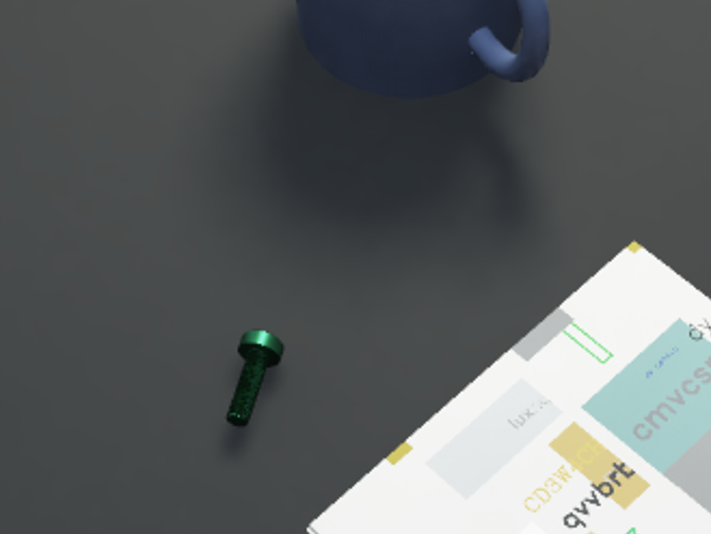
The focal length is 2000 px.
The image puts the point at (511,433) at a depth of 661 mm.
The point at (621,314) lies at a distance from the bolt at (253,372) of about 127 mm.
The image puts the bolt at (253,372) at a depth of 677 mm.
The depth of the point at (558,206) is 725 mm.
